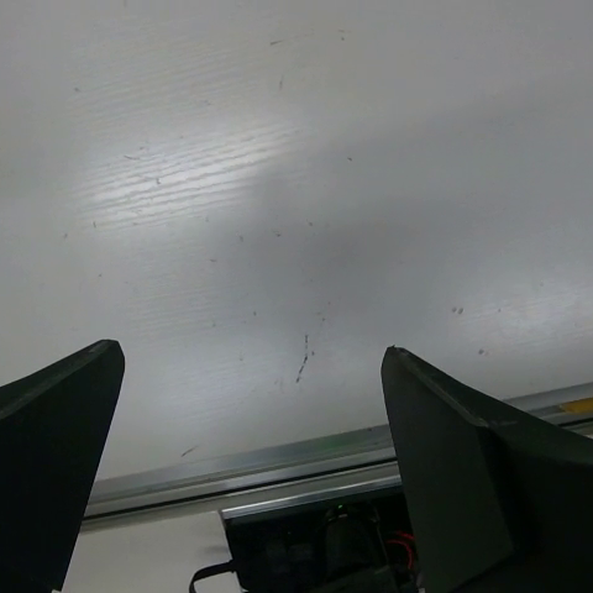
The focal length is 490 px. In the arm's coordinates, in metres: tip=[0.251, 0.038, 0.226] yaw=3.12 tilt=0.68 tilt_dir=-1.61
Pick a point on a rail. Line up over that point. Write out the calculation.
Rail: at (305, 452)
Going straight down, the gripper lands at: (259, 266)
Offset right in the picture ≈ 0.038 m
Offset up in the picture ≈ -0.156 m
Picture right, in the arm's axes = (cos(yaw), sin(yaw)) = (cos(3.12), sin(3.12)) = (-1.000, 0.022)
Picture up, in the arm's axes = (-sin(yaw), cos(yaw)) = (-0.022, -1.000)
Move = offset right × picture right + offset up × picture up = 0.038 × (-1.000, 0.022) + (-0.156) × (-0.022, -1.000) = (-0.035, 0.157) m
New position = tip + move = (0.251, 0.038) + (-0.035, 0.157) = (0.216, 0.195) m
Distance to move = √((-0.035)² + 0.157²) = 0.161 m
Lined up already (within 0.02 m)? 0.161 ≥ 0.02, so no
